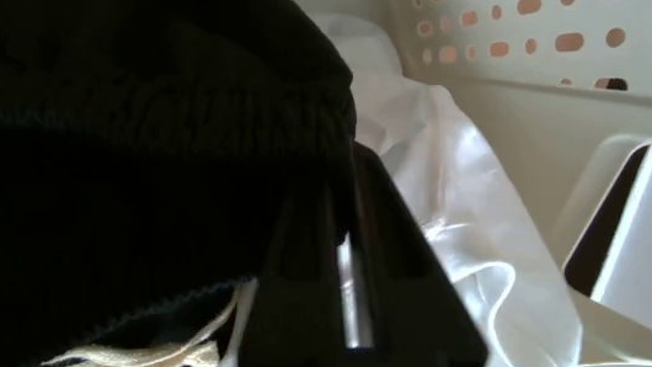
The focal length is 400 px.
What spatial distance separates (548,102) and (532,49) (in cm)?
4.8

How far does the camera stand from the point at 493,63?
0.370 meters

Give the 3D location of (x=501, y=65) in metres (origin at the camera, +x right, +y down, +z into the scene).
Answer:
(0.158, -0.106, 0.364)

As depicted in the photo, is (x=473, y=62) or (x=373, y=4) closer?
(x=473, y=62)

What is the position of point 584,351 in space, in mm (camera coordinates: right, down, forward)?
(146, 95, 234)

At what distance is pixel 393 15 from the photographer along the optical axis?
45.4 centimetres

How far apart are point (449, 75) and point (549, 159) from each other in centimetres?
14.6

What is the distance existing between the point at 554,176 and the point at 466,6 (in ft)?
0.591

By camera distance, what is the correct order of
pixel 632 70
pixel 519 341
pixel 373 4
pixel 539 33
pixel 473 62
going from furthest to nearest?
1. pixel 373 4
2. pixel 473 62
3. pixel 539 33
4. pixel 632 70
5. pixel 519 341

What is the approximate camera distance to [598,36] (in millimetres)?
291

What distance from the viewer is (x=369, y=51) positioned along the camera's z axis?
0.448m

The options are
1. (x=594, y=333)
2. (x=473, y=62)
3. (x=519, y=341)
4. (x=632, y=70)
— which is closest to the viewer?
(x=519, y=341)

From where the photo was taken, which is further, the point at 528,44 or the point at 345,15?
the point at 345,15

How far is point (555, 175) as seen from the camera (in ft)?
1.000

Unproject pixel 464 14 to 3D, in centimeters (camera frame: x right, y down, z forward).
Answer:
(13.2, -16.2, 38.3)

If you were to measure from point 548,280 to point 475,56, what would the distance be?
0.245 metres

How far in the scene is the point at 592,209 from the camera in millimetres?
281

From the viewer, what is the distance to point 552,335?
0.206 m

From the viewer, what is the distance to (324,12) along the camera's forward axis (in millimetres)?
458

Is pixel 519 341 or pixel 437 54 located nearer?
pixel 519 341

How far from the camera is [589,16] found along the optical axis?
0.292m

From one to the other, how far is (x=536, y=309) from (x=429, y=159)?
93 millimetres

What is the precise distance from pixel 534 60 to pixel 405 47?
0.154 m
